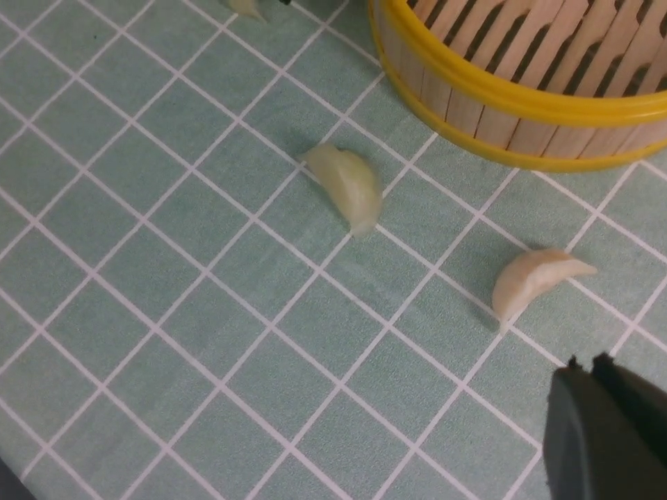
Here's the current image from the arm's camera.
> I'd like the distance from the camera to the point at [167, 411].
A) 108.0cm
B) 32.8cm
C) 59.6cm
B
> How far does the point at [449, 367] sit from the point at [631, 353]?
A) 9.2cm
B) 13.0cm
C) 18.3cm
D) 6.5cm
A
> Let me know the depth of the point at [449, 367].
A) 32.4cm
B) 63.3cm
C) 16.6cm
A
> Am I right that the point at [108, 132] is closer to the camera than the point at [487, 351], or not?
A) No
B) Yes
A
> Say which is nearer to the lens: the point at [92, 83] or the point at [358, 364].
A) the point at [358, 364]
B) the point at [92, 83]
A
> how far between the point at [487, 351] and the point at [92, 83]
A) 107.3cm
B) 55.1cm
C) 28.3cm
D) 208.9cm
C
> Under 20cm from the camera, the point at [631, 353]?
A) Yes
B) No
B
